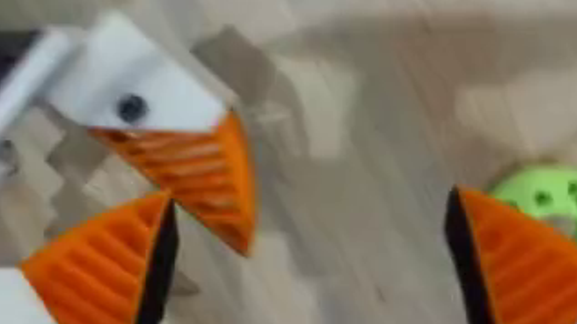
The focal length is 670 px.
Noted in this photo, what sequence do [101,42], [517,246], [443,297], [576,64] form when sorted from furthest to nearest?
[443,297] → [576,64] → [101,42] → [517,246]

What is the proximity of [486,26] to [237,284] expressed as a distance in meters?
0.222

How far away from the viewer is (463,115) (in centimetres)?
39.7

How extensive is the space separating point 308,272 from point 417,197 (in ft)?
0.277

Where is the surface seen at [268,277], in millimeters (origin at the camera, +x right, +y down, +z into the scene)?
(-13, 75, 428)

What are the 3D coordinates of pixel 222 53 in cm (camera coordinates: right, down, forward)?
(-3.9, -6.5, 40.3)

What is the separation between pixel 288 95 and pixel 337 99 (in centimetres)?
3.0

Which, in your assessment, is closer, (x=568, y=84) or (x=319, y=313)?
(x=568, y=84)

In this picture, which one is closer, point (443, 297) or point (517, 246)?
point (517, 246)

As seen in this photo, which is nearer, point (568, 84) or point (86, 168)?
point (568, 84)

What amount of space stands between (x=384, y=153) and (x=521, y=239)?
253mm

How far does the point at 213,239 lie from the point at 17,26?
0.178 metres

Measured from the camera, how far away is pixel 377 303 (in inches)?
16.71

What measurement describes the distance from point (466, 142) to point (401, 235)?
0.230 ft

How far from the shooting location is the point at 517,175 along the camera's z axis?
0.389 m

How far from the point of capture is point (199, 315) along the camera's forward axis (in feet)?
1.438

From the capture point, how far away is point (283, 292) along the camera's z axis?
0.429m

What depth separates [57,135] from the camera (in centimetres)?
42.4

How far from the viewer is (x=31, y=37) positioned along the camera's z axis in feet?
0.742

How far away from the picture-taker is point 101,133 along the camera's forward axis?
0.780 feet

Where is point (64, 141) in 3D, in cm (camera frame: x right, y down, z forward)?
(-14.1, -1.3, 42.4)

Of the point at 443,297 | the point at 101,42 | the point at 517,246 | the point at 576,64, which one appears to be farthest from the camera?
the point at 443,297

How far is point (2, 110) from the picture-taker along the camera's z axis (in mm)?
218
